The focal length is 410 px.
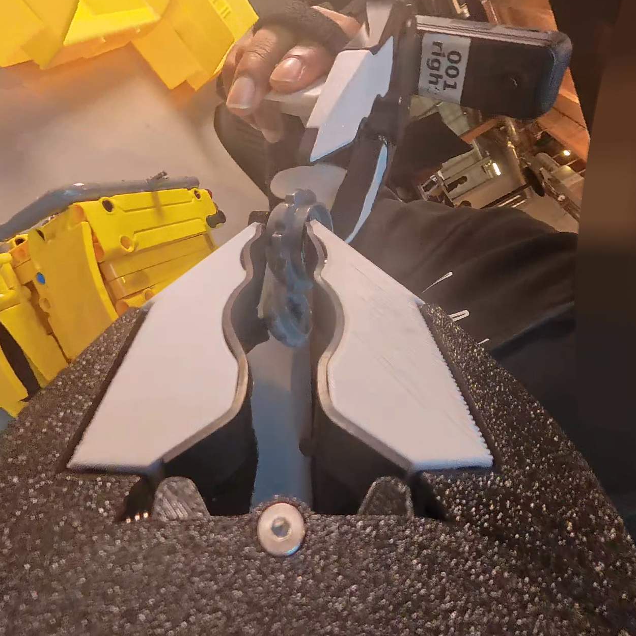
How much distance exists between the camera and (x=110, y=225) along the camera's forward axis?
15.0 centimetres

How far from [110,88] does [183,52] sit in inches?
4.47

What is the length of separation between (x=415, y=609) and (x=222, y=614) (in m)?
0.021

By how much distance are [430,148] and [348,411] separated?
126.9 cm

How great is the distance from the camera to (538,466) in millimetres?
69

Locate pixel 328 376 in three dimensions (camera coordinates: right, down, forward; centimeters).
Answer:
(0.2, 1.0, 8.1)

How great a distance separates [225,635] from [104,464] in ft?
0.101

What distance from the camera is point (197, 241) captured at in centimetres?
20.9

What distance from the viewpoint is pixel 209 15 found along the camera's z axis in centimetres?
38.2

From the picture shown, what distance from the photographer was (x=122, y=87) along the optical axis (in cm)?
36.2

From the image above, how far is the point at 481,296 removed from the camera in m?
0.401

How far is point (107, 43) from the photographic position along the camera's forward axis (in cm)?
29.3

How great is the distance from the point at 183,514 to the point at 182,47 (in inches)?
19.39

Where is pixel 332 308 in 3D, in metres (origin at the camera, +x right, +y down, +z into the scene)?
(0.003, -0.003, 0.099)

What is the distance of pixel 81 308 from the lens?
142mm

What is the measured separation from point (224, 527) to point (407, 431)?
0.108 feet

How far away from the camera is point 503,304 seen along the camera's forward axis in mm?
384

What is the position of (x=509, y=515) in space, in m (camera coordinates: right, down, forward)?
(0.026, 0.027, 0.063)
